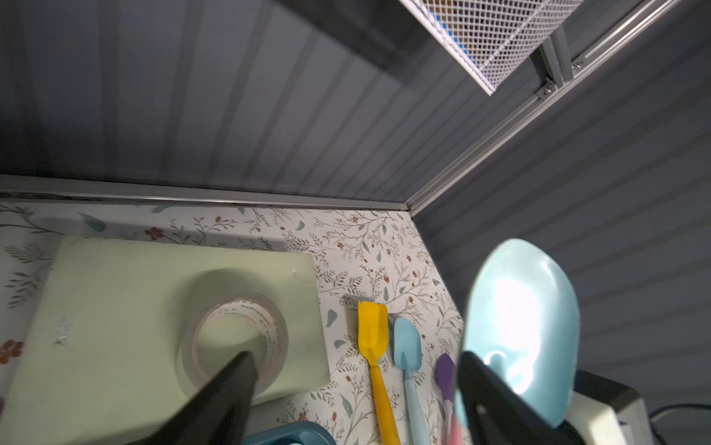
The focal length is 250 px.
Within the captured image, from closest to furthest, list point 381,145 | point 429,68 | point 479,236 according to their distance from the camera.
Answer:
1. point 429,68
2. point 381,145
3. point 479,236

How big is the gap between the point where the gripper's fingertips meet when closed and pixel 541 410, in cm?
12.2

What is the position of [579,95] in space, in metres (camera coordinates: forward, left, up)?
(0.528, -0.477, 0.250)

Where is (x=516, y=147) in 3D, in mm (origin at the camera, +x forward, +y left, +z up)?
(613, -396, 171)

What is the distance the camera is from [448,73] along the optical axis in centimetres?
41.8

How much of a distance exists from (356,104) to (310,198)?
0.216 m

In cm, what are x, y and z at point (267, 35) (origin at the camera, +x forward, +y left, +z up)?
(26.9, 9.5, 18.8)

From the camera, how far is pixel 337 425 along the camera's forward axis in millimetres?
340

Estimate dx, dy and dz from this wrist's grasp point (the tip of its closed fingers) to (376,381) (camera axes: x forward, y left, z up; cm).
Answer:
(29.5, -3.3, -18.4)

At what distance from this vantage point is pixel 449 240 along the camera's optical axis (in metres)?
0.738

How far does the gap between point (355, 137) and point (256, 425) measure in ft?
1.377

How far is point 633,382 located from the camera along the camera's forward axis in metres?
0.483

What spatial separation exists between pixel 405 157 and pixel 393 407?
18.21 inches

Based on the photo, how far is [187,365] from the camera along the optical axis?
21.3 centimetres

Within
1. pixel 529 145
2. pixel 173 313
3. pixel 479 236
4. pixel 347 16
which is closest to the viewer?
pixel 173 313

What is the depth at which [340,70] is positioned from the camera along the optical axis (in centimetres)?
33.7

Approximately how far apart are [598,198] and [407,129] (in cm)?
41.5

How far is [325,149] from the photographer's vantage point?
1.498 ft

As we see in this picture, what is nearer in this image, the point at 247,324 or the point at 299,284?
the point at 247,324

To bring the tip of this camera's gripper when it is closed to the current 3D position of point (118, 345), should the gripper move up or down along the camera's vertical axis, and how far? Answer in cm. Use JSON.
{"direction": "down", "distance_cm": 5.3}

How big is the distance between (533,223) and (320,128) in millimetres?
535

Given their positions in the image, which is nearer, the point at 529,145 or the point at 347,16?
the point at 347,16

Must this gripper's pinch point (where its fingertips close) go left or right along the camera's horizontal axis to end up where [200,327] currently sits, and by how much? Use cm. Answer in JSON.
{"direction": "left", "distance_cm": 14.5}

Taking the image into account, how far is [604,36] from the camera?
0.479m

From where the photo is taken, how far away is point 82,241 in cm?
24.0

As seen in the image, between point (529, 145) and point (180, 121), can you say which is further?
point (529, 145)

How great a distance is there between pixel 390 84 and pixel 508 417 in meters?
0.409
